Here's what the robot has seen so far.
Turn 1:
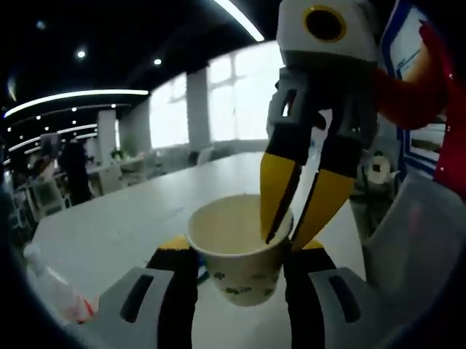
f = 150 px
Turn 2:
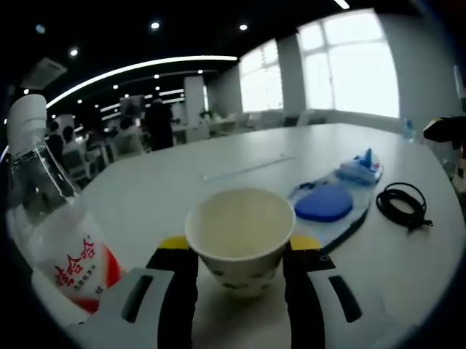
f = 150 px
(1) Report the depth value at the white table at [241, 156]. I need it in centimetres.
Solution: 50
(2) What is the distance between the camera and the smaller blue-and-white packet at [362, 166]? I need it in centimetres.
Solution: 24
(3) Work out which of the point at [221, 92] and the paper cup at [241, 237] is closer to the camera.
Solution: paper cup at [241, 237]
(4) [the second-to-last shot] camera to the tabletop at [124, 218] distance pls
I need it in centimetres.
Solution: 43
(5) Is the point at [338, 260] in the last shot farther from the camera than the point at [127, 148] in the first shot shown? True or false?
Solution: false
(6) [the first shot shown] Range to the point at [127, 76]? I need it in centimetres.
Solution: 263
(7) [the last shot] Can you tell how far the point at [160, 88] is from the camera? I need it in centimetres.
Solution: 479
